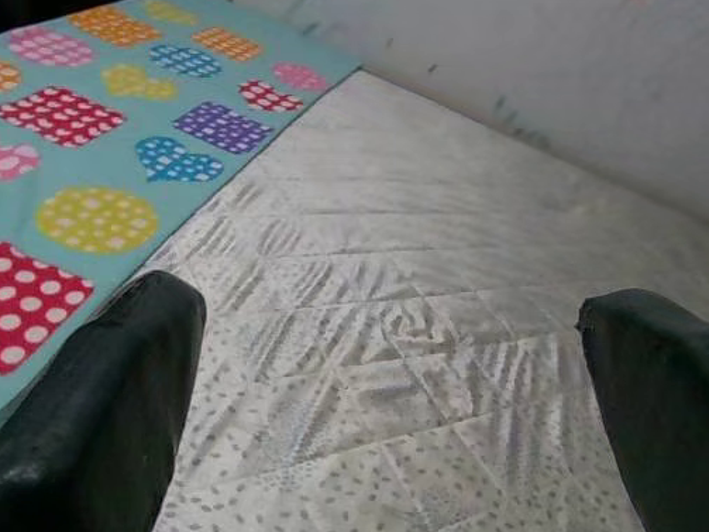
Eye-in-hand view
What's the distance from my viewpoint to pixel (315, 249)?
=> 770 millimetres
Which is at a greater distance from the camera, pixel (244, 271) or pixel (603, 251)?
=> pixel (603, 251)
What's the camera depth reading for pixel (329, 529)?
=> 468 millimetres
